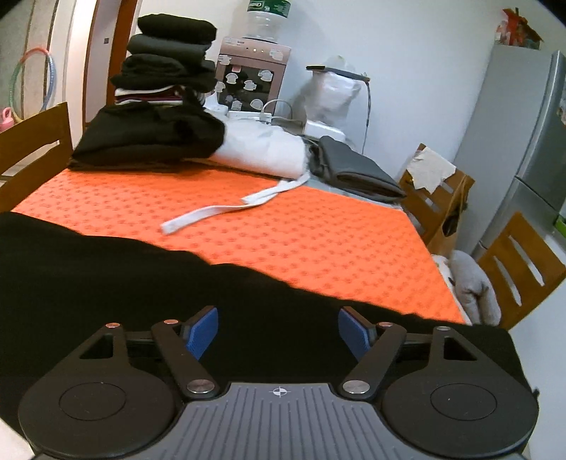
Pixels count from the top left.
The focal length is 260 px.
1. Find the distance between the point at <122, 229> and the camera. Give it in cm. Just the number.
32.5
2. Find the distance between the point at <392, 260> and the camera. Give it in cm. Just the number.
42.4
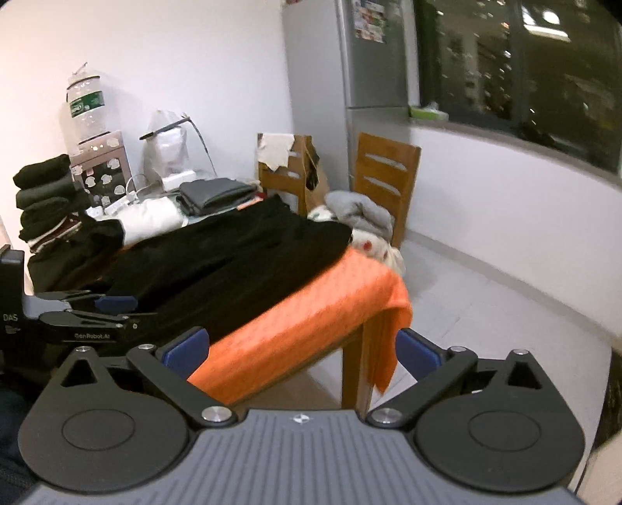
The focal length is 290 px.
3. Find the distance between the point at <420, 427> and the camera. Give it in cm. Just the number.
5.0
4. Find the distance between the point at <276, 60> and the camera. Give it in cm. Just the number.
145.3
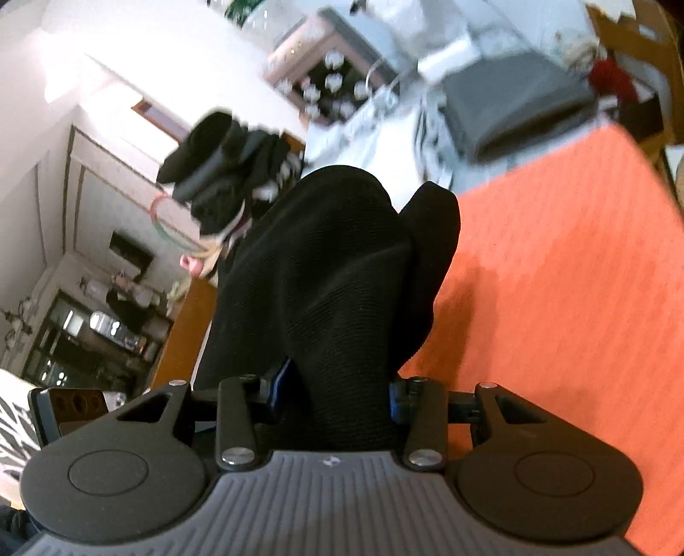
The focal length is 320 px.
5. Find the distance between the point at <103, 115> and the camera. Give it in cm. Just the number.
202.2
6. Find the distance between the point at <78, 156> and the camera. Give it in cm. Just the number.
235.9
